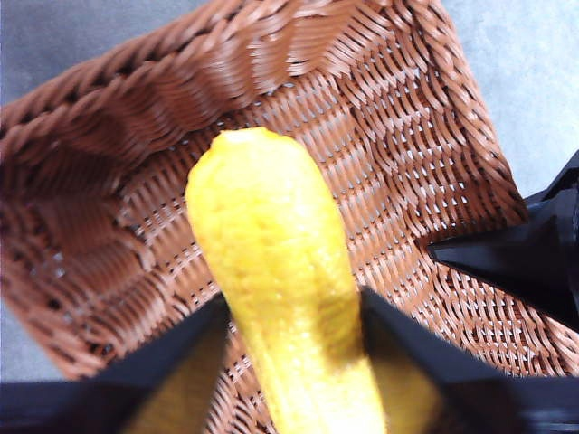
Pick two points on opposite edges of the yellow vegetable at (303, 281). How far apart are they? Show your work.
Physical span: about 4.1 cm
Edge pixels: (232, 312), (348, 263)
Span in pixels = sqrt((348 - 232)^2 + (312 - 263)^2) = 126 px
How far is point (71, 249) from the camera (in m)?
0.210
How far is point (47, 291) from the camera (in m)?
0.191
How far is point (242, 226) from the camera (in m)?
0.122
